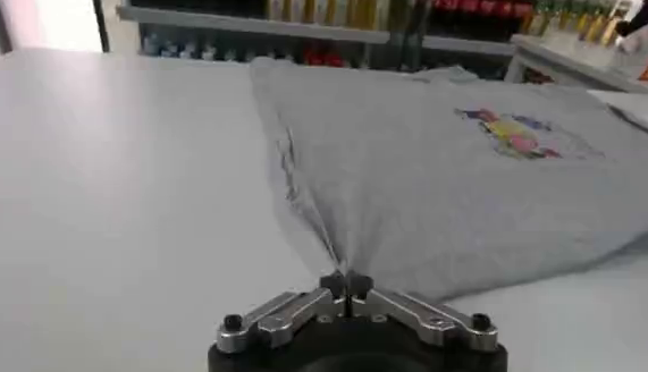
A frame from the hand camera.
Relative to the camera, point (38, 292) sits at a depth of 0.20m.
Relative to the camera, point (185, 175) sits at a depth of 0.31m.
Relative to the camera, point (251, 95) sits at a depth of 0.47m.
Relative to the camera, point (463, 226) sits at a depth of 0.29m.
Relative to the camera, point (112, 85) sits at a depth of 0.45m.
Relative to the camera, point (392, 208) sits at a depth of 0.30m.
